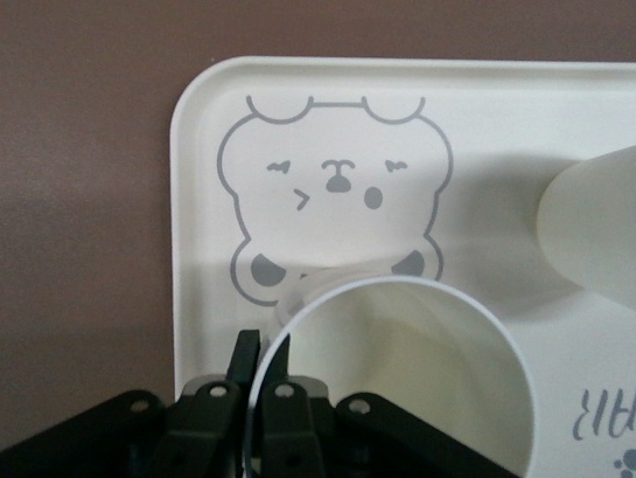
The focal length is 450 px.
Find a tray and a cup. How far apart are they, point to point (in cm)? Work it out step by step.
Tray: pixel (405, 167), depth ≈ 20.1 cm
Cup: pixel (405, 338), depth ≈ 18.8 cm
Gap across the image ≈ 7.2 cm
Depth gap = 20.1 - 18.8 = 1.3 cm
Straight-line distance = √(gap across the image² + depth gap²) = √(7.2² + 1.3²) = 7.3 cm
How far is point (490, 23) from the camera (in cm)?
20.5
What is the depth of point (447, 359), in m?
0.17
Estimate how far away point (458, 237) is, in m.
0.20
